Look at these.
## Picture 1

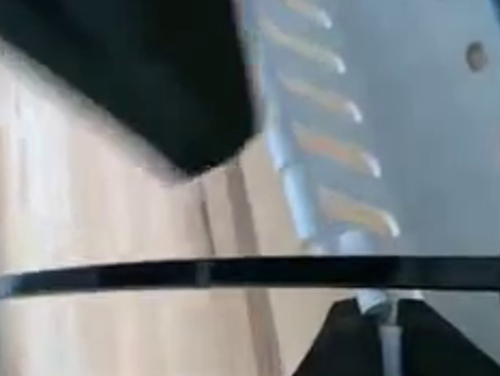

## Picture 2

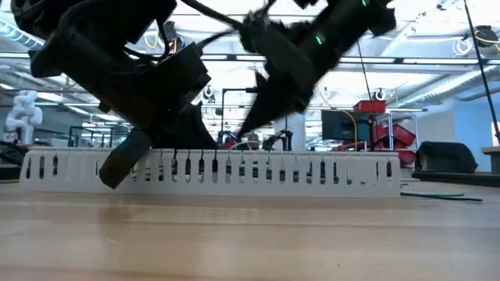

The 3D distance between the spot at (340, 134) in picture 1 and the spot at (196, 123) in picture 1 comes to 7.3 centimetres.
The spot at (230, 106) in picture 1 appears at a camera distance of 8.1 centimetres.
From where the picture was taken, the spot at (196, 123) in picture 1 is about 8.0 centimetres away.
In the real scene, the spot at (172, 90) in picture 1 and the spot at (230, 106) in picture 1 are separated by 0.7 centimetres, point to point.
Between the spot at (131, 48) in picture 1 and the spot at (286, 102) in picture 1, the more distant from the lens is the spot at (286, 102) in picture 1.
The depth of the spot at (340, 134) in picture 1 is 14.9 centimetres.
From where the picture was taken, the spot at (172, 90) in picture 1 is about 7.8 centimetres away.
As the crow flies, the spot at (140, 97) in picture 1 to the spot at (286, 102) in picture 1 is 8.0 centimetres.
